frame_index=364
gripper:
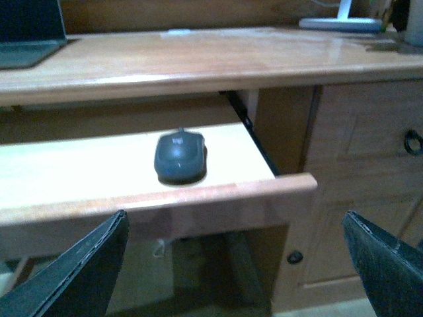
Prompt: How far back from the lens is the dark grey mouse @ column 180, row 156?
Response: Looks like 27.6 cm.

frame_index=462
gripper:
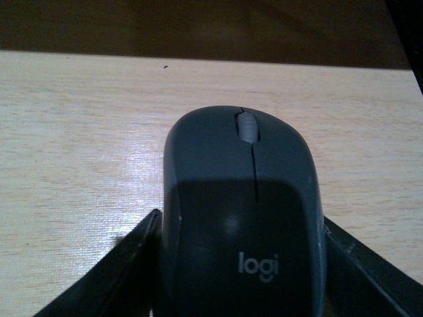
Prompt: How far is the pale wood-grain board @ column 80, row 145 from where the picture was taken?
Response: 11.5 cm or so.

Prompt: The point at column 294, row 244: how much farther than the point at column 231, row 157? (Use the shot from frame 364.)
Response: Close to 31.3 cm.

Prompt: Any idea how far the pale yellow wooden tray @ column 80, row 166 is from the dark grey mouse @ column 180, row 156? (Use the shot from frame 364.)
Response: The distance is about 13.5 cm.

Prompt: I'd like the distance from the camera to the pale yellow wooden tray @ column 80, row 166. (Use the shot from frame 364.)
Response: Roughly 32.0 cm from the viewpoint.

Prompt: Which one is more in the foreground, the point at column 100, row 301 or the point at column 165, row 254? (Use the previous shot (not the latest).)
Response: The point at column 100, row 301 is in front.

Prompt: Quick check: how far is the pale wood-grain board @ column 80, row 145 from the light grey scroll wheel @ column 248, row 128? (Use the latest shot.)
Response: Just about 7.4 cm.

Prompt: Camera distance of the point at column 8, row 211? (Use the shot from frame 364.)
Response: About 22.3 cm from the camera.

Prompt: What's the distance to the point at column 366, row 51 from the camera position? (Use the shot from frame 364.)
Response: Somewhere near 48.4 cm.

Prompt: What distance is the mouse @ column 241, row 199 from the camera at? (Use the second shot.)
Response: Depth: 7.9 cm.

